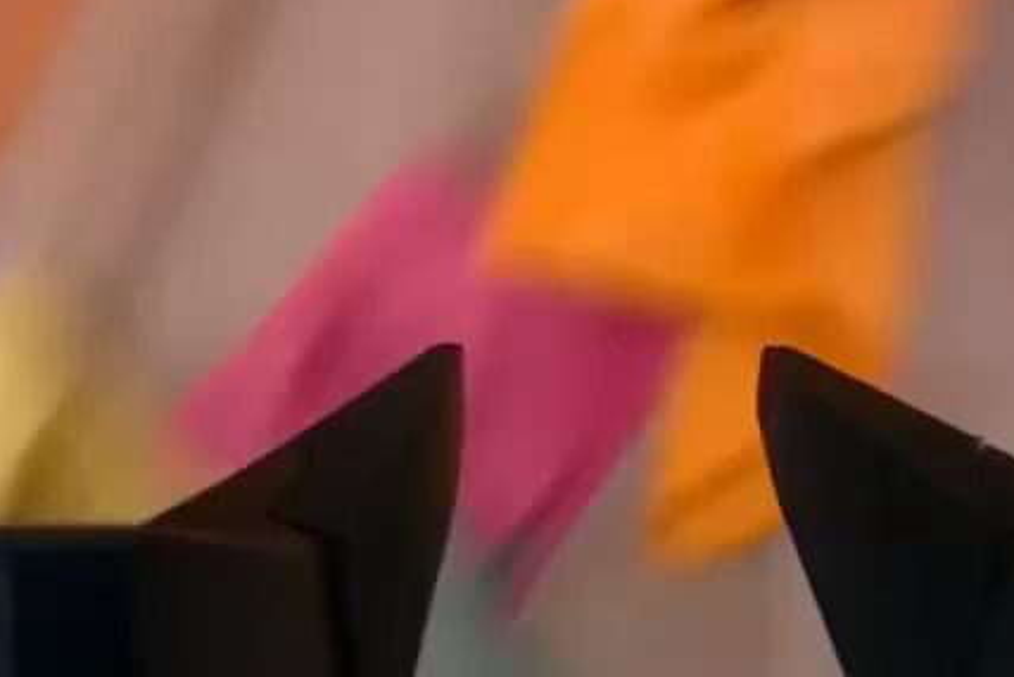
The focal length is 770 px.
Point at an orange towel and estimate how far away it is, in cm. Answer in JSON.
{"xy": [711, 186], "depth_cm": 29.3}
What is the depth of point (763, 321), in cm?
28.2
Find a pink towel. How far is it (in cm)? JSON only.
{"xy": [395, 295], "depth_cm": 29.3}
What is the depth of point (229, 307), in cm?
30.6
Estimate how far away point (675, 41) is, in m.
0.312
